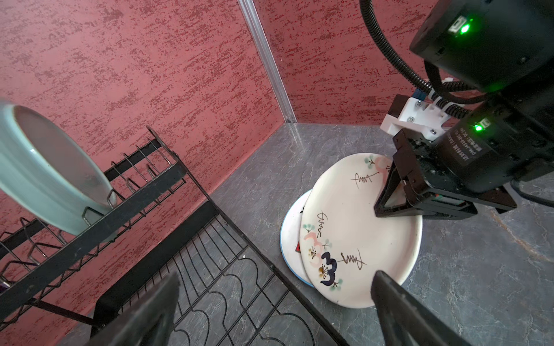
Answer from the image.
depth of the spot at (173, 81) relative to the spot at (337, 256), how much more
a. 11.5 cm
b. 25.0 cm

b. 25.0 cm

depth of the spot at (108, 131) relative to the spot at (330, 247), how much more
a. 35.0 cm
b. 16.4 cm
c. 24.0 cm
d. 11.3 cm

b. 16.4 cm

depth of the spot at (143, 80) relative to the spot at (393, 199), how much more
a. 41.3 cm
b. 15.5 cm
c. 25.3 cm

c. 25.3 cm

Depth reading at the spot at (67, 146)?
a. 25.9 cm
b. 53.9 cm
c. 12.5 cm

a. 25.9 cm

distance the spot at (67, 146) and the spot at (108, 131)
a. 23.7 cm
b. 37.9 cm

a. 23.7 cm

